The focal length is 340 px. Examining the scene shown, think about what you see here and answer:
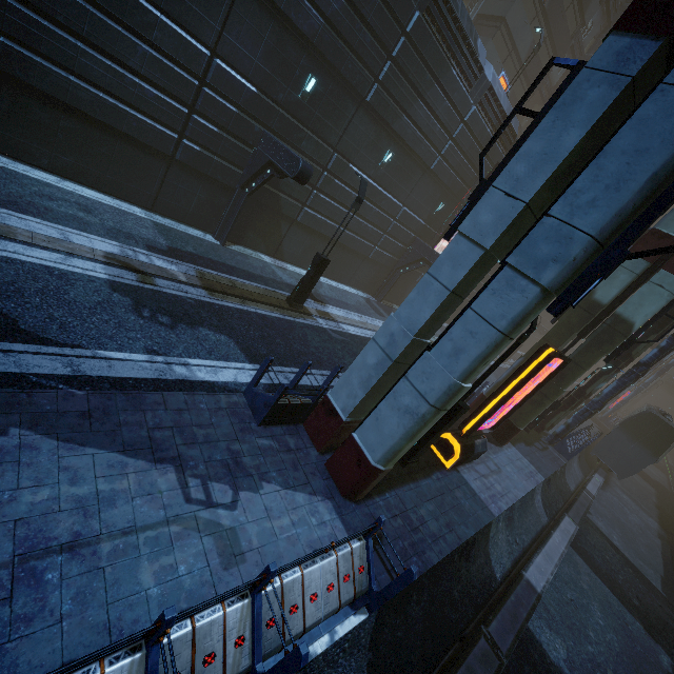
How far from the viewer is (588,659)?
939cm

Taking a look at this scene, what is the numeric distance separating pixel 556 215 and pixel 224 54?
12.3 meters

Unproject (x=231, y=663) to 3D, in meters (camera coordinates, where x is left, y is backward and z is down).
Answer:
(1.20, -3.83, 3.72)

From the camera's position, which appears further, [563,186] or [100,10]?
[100,10]

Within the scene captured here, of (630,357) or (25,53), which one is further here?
(630,357)

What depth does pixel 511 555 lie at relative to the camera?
11.0m

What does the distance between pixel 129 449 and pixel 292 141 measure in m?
13.5

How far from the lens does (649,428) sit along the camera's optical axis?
74.7 feet

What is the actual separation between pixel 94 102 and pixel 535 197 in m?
12.9

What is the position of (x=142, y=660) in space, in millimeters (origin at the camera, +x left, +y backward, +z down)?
(1877, -3256, 3129)

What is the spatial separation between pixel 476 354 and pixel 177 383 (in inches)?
237

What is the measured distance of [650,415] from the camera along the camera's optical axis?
74.9 ft

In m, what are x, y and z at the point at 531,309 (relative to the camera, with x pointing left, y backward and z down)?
(-3.13, -5.43, -0.45)

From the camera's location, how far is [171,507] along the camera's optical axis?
5188 millimetres

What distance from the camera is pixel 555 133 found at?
538cm

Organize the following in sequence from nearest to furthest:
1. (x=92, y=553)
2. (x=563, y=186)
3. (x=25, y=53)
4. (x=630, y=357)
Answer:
(x=92, y=553) < (x=563, y=186) < (x=25, y=53) < (x=630, y=357)

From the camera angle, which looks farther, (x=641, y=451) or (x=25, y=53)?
(x=641, y=451)

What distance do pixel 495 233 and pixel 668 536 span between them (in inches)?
1220

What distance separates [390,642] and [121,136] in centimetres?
1596

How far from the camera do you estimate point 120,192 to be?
41.2ft

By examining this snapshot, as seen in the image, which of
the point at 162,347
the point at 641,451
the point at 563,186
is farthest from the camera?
the point at 641,451

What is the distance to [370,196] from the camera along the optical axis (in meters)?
18.2

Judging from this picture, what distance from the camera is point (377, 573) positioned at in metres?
6.37
